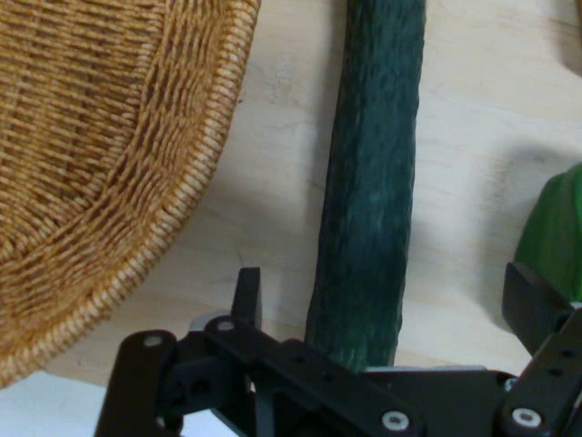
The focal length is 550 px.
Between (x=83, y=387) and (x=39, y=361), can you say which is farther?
(x=83, y=387)

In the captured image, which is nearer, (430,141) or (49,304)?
(49,304)

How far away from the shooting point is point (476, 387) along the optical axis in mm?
110

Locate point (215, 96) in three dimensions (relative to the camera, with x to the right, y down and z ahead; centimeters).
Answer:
(-2.4, -3.9, 17.8)

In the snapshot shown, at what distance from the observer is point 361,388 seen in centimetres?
10.1

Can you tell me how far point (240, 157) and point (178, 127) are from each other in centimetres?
3.3

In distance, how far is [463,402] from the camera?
105 millimetres

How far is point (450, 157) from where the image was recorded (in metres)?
0.258

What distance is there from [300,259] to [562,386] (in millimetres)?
158

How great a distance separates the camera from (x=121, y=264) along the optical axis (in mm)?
175

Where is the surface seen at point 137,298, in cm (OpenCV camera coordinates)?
(-6.9, 3.6, 24.8)

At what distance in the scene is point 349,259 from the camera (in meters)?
0.219

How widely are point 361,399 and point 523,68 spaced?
0.710 ft

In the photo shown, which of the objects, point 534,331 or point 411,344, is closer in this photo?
point 534,331

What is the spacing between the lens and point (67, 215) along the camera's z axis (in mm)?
238

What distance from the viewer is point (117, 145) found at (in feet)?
0.790

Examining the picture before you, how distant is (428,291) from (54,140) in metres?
0.179

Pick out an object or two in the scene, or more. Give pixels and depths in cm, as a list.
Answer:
- green pepper (555,238): 22.2 cm
- cucumber (367,209): 22.0 cm
